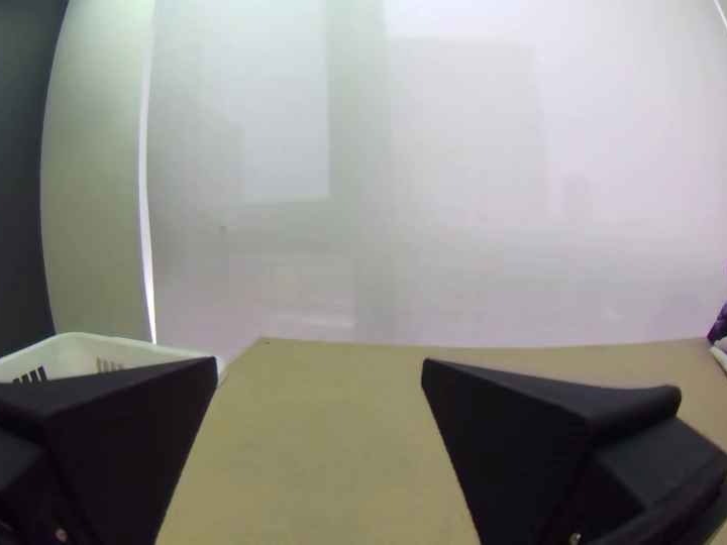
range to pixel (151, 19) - 61.5 cm
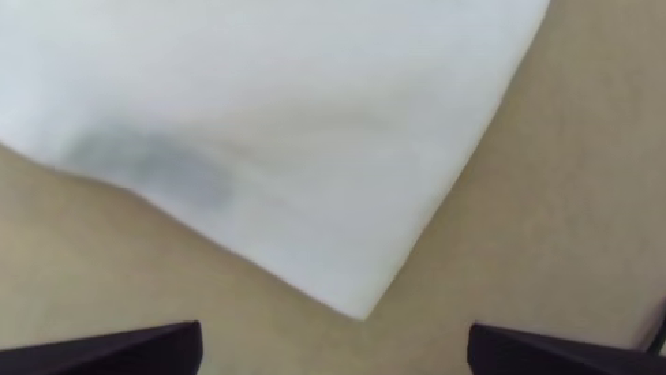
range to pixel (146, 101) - 15.0 cm
